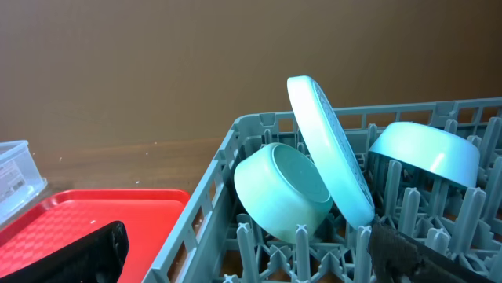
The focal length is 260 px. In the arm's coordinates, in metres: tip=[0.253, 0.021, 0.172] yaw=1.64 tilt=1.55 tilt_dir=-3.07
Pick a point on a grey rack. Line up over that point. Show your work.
Grey rack: pixel (445, 215)
Going straight down, the gripper lands: below the picture
Error right in the picture ≈ 0.219 m
Error up in the picture ≈ 0.169 m
Picture right, in the arm's axes = (cos(yaw), sin(yaw)) = (cos(1.64), sin(1.64)) = (-0.069, 0.998)
Picture up, in the arm's axes = (-sin(yaw), cos(yaw)) = (-0.998, -0.069)
Move = error right · picture right + error up · picture up = 0.219 · (-0.069, 0.998) + 0.169 · (-0.998, -0.069) = (-0.184, 0.207) m
New position = tip + move = (0.253, 0.021) + (-0.184, 0.207) = (0.069, 0.228) m
Distance to move = √((-0.184)² + 0.207²) = 0.277 m
Lined up to begin with (within 0.02 m)? 0.277 ≥ 0.02, so no
